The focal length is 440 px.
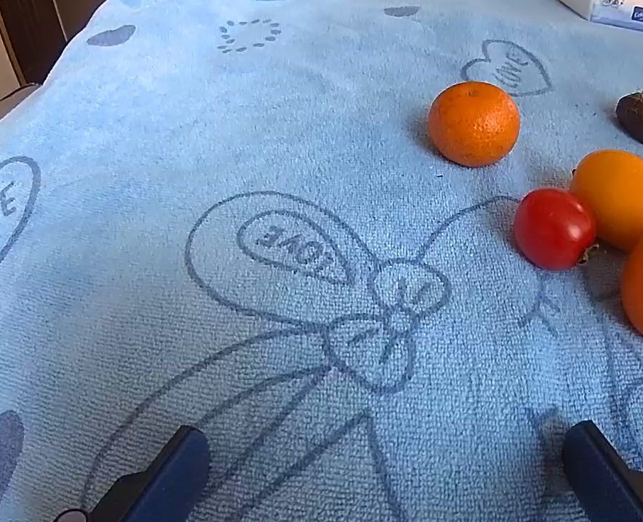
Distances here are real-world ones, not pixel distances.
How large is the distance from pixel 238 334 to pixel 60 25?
15.538 feet

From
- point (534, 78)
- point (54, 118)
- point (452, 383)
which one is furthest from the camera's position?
point (534, 78)

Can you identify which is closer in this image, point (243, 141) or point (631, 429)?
point (631, 429)

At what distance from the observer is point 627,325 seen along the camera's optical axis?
0.377 ft

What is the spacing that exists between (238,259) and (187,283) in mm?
20

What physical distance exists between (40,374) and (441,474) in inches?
5.22

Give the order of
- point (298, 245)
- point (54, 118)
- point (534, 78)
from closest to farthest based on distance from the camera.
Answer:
1. point (298, 245)
2. point (54, 118)
3. point (534, 78)

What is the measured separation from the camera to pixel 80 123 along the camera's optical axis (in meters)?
0.20

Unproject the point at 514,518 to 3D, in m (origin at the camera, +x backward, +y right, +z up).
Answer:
(-0.084, 0.045, -0.062)

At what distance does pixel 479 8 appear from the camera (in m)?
0.31

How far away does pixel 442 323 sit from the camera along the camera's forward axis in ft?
0.41

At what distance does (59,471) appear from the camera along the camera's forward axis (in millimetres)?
106

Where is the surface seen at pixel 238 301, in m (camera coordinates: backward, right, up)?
(-0.142, -0.028, -0.013)

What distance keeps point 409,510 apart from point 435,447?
18mm

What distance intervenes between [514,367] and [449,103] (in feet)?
0.36

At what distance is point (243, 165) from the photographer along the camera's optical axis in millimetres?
196

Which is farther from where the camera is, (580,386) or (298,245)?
(298,245)

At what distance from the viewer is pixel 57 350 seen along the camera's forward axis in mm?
131

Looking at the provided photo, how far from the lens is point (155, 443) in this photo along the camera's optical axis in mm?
110

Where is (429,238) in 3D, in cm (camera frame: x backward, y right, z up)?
(-15.3, 3.8, 0.8)

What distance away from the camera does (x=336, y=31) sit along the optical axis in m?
0.29

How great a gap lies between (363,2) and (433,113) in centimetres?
23.6

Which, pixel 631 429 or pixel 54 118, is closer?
pixel 631 429
